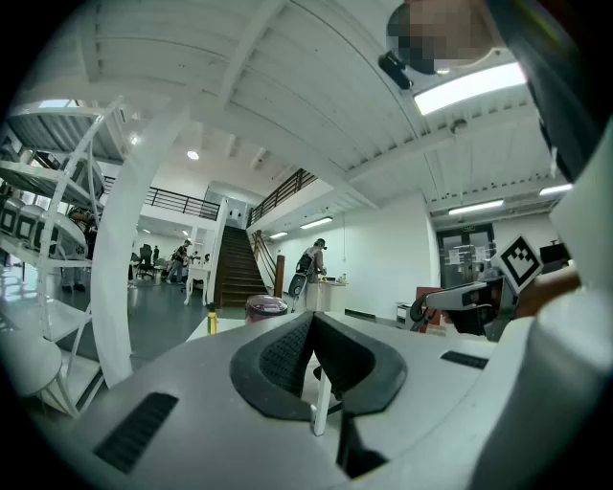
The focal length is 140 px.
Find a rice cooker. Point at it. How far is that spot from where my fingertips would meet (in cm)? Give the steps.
Where the fingertips would meet: at (320, 309), depth ~ 11.0 cm
Rice cooker: at (266, 307), depth ~ 76.3 cm
Ahead = object depth - fingertip depth = 76.3 - 11.0 = 65.3 cm
Right of the fingertips ~ -25.5 cm
Down from the fingertips ~ 31.5 cm
Total distance = sqrt(ahead**2 + right**2 + down**2) = sqrt(65.3**2 + (-25.5)**2 + 31.5**2) = 76.9 cm
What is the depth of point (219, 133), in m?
4.772
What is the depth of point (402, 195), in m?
2.667
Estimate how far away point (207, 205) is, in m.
6.195
